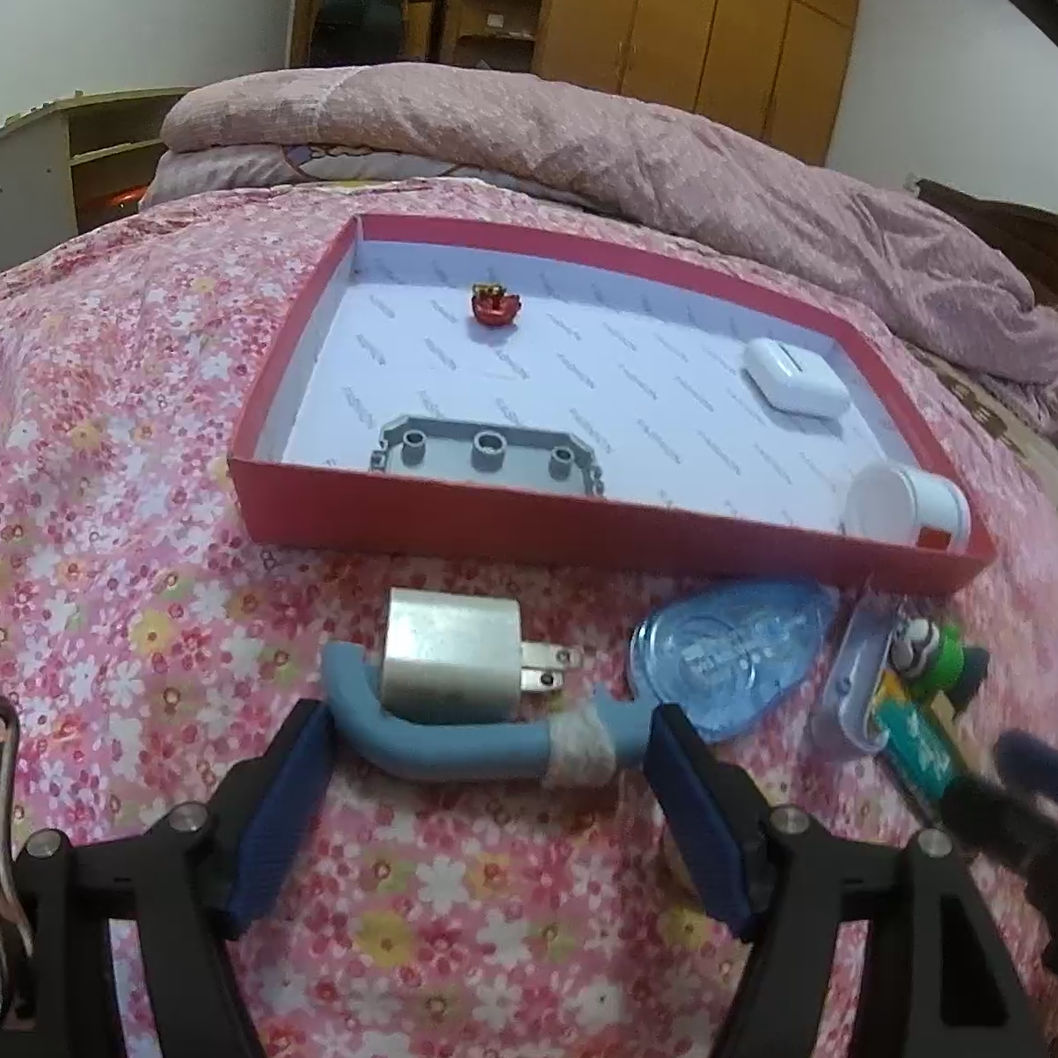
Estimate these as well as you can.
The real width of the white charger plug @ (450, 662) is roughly 2.7 cm.
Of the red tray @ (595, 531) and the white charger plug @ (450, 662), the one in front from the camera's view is the white charger plug.
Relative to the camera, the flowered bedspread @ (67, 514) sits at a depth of 13.6 cm.
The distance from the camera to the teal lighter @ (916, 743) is 12.3 cm.
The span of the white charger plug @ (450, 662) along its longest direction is 4.1 cm.
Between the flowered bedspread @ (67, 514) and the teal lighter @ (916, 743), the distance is 28.2 cm.
